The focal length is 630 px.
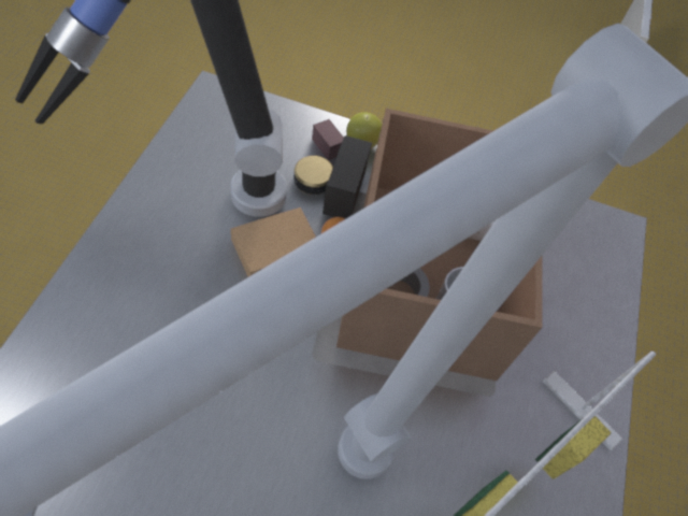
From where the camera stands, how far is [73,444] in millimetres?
362

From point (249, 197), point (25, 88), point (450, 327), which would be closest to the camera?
point (450, 327)

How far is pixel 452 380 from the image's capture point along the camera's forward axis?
113.4 centimetres

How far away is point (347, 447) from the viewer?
1.01m

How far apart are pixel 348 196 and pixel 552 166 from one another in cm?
82.2

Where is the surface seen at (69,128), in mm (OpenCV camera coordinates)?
(-1124, -530, 2564)

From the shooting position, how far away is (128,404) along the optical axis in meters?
0.37

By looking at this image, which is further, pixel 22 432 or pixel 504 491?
pixel 504 491

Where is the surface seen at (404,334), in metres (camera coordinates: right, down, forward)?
(0.102, 0.130, 1.056)

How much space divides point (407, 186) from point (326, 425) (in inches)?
28.72

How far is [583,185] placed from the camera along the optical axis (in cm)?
49.4

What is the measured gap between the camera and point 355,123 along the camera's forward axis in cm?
135.9

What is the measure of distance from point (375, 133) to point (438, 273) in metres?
0.34

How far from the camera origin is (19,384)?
1042mm

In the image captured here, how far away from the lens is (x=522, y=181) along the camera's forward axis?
0.42 meters

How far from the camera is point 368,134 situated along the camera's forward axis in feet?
4.44

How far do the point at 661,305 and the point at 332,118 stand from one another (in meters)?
1.67

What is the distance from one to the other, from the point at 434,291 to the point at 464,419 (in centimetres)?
25.6

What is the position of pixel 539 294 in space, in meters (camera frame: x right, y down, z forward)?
(0.309, 0.057, 0.992)

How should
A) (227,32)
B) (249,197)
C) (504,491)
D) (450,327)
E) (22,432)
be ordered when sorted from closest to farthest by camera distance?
(22,432)
(450,327)
(504,491)
(227,32)
(249,197)

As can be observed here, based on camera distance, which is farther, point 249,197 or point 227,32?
point 249,197

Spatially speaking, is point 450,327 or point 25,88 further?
point 25,88

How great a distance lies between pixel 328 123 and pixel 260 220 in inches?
11.87
